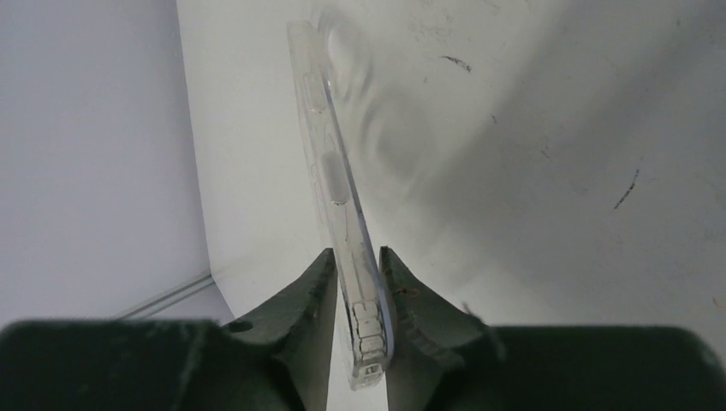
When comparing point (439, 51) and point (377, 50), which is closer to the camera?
point (439, 51)

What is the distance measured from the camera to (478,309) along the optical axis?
17.1cm

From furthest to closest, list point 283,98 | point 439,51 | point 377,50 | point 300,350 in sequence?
point 283,98, point 377,50, point 439,51, point 300,350

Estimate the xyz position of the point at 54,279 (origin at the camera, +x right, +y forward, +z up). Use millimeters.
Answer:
(-507, 598, -115)

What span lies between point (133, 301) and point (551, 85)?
35.72 inches

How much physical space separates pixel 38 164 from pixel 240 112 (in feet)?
0.978

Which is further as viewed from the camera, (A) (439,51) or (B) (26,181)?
(B) (26,181)

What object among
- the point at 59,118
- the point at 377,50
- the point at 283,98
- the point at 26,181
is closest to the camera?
the point at 377,50

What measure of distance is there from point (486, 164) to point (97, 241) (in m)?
0.661

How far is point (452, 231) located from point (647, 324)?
0.075 metres

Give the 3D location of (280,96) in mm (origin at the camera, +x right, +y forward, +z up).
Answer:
(-56, 248, 76)

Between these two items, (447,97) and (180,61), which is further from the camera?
(180,61)

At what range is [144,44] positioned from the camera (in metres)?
0.389

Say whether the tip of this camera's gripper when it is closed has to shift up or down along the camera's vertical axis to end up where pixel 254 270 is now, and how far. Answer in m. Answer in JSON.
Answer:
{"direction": "down", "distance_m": 0.064}

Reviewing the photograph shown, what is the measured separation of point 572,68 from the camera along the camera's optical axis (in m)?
0.102

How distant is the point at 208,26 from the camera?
30.5 cm

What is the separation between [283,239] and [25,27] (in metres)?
0.292

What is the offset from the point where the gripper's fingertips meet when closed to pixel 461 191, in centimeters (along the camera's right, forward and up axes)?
(4.1, 0.2, 2.5)

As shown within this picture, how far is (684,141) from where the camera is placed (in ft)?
0.291

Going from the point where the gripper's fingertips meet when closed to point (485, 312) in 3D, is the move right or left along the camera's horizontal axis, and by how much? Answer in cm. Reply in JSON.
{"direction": "right", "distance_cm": 5.7}

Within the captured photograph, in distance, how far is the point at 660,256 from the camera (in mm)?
102

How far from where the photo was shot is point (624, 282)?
0.113 metres

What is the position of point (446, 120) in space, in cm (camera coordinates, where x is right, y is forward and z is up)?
(3.2, 14.4, 3.5)

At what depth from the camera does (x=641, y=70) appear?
0.295ft

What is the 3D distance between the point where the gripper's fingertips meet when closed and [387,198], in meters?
0.051

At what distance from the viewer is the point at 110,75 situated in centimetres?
39.6

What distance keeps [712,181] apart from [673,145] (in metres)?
0.012
